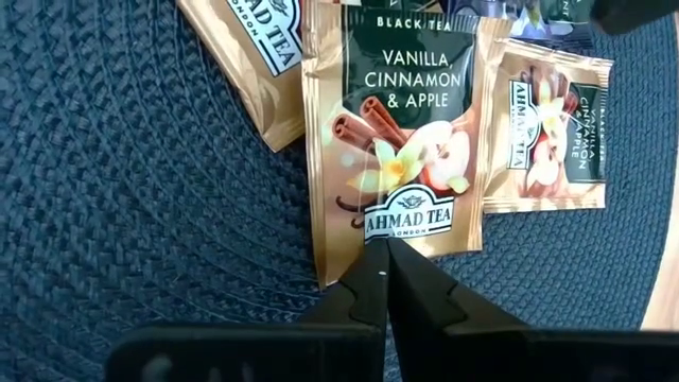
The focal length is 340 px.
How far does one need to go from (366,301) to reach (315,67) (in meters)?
0.057

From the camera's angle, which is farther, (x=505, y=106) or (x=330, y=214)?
(x=505, y=106)

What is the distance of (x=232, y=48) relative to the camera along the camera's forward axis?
0.280ft

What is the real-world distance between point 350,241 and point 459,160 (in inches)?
1.69

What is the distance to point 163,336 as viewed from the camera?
0.035m

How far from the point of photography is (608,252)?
0.157 m

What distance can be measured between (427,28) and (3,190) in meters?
0.110

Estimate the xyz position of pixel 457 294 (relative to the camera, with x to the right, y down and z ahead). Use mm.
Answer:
(23, 20, 69)

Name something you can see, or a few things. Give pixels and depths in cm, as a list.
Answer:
- vanilla tea sachet (399, 138): 9.8 cm

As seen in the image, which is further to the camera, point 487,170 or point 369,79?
point 487,170

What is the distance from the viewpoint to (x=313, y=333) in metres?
0.034

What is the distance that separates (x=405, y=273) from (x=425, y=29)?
6.7 centimetres

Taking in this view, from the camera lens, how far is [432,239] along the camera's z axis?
0.354 feet

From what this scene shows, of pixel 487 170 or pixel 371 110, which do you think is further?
pixel 487 170

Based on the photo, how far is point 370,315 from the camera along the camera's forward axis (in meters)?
0.061

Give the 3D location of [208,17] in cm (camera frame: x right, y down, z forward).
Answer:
(-3.4, -4.5, 8.6)

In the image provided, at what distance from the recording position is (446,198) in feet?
0.354

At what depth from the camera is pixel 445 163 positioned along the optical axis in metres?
0.106
